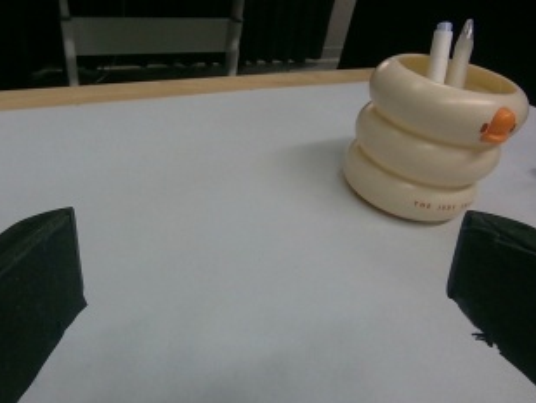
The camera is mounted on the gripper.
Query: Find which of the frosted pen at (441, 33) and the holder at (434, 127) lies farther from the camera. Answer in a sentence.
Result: Measured from the camera, the farther of the frosted pen at (441, 33) and the holder at (434, 127) is the frosted pen.
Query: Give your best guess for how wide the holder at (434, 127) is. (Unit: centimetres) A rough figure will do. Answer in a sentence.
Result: For the holder at (434, 127), the width is 10 cm.
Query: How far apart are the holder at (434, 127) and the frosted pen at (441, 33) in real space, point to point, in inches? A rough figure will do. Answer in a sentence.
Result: The straight-line distance between the holder at (434, 127) and the frosted pen at (441, 33) is 4 in.
